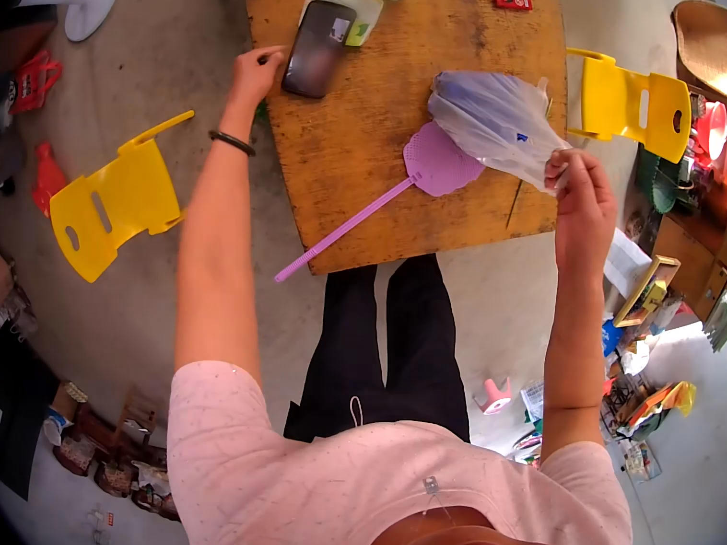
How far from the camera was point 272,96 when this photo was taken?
42.3cm

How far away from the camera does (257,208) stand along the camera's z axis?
3.594 ft

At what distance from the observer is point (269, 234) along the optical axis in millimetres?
1157

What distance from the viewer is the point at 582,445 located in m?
0.210

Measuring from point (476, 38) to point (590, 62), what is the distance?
0.607m

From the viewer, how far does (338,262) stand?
631 mm

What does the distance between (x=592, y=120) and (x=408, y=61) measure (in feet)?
2.473

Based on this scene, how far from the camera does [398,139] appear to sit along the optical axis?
0.489 m

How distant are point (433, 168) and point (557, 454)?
50.1 centimetres

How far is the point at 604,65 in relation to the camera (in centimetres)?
53.4

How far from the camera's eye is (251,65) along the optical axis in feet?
1.028

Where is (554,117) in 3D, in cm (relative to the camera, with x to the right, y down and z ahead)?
(39.1, -32.1, 45.4)

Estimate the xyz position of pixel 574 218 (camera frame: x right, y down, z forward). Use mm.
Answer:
(195, -49, 220)

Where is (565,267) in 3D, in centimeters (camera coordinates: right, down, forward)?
(20.3, -0.3, 24.6)

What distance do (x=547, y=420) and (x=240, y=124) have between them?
56.5 centimetres

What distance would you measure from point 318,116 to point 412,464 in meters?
0.512

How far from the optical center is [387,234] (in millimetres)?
605
